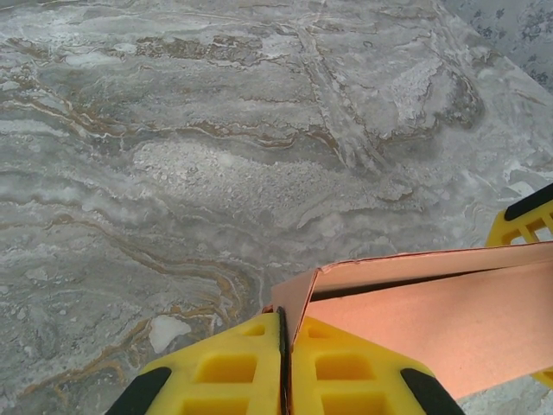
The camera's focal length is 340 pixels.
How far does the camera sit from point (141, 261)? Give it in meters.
0.201
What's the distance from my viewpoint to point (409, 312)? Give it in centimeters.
11.1
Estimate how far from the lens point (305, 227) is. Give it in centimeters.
24.7
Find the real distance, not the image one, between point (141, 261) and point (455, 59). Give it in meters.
0.461
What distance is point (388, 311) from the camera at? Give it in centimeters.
10.8
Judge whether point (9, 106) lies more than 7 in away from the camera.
Yep.
